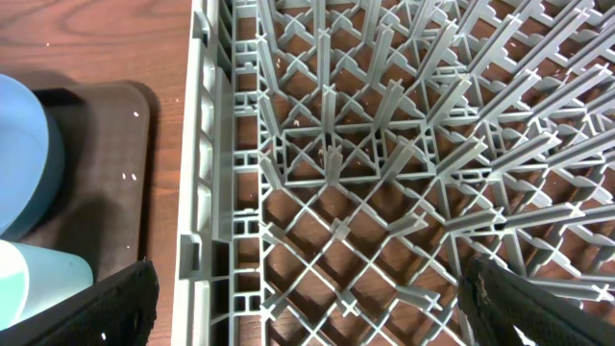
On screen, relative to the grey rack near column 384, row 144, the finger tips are lower.
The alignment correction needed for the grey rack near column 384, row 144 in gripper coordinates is 7.8 cm right and 3.3 cm down.
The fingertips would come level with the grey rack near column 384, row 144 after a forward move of 22.0 cm.
